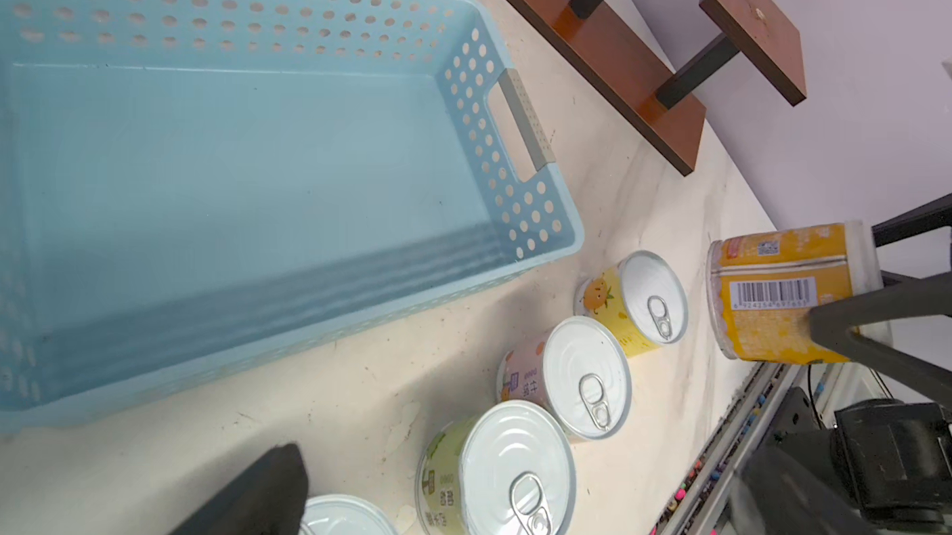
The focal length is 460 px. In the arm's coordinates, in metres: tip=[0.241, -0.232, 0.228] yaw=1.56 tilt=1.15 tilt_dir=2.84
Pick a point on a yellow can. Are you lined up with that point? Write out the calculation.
Yellow can: pixel (632, 299)
Going straight down, the gripper lands at: (346, 513)
Error right in the image ≈ 0.189 m
Error up in the image ≈ 0.139 m
Image right, in the arm's axes = (cos(yaw), sin(yaw)) = (cos(1.56), sin(1.56)) = (0.011, 1.000)
Image up, in the arm's axes = (-sin(yaw), cos(yaw)) = (-1.000, 0.011)
Move = error right × image right + error up × image up = 0.189 × (0.011, 1.000) + 0.139 × (-1.000, 0.011) = (-0.137, 0.191) m
Goal = tip + move = (0.241, -0.232) + (-0.137, 0.191) = (0.104, -0.041) m
Length of the move = √((-0.137)² + 0.191²) = 0.235 m
Lined up (within 0.02 m)? 0.235 ≥ 0.02, so no
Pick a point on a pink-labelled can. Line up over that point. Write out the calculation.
Pink-labelled can: pixel (565, 370)
Going straight down, the gripper lands at: (346, 513)
Error right in the image ≈ 0.121 m
Error up in the image ≈ 0.077 m
Image right, in the arm's axes = (cos(yaw), sin(yaw)) = (cos(1.56), sin(1.56)) = (0.011, 1.000)
Image up, in the arm's axes = (-sin(yaw), cos(yaw)) = (-1.000, 0.011)
Move = error right × image right + error up × image up = 0.121 × (0.011, 1.000) + 0.077 × (-1.000, 0.011) = (-0.076, 0.122) m
Goal = tip + move = (0.241, -0.232) + (-0.076, 0.122) = (0.165, -0.110) m
Length of the move = √((-0.076)² + 0.122²) = 0.144 m
Already lined up (within 0.02 m)? 0.144 ≥ 0.02, so no
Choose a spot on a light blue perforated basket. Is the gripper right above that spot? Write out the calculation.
Light blue perforated basket: pixel (208, 173)
Going straight down, the gripper lands at: (346, 513)
Error right in the image ≈ -0.108 m
Error up in the image ≈ 0.168 m
Image right, in the arm's axes = (cos(yaw), sin(yaw)) = (cos(1.56), sin(1.56)) = (0.011, 1.000)
Image up, in the arm's axes = (-sin(yaw), cos(yaw)) = (-1.000, 0.011)
Move = error right × image right + error up × image up = -0.108 × (0.011, 1.000) + 0.168 × (-1.000, 0.011) = (-0.169, -0.106) m
Goal = tip + move = (0.241, -0.232) + (-0.169, -0.106) = (0.072, -0.338) m
Length of the move = √((-0.169)² + (-0.106)²) = 0.199 m
Lined up (within 0.02 m)? 0.199 ≥ 0.02, so no
